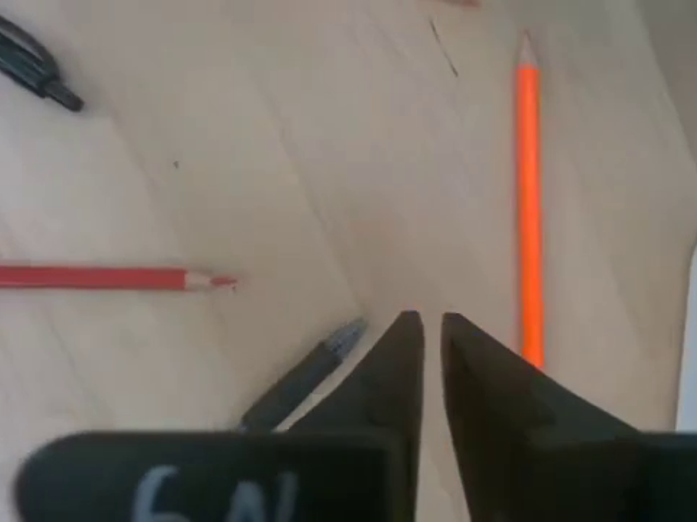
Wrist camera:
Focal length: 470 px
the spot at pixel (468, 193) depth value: 0.167 meters
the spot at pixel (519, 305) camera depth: 0.170 meters
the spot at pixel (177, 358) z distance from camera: 0.171 meters
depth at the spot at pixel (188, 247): 0.169 meters
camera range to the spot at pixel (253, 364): 0.171 meters
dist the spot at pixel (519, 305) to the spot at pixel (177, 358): 0.125 meters
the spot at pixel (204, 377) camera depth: 0.172 meters
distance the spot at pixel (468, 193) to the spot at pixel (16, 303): 0.162 meters
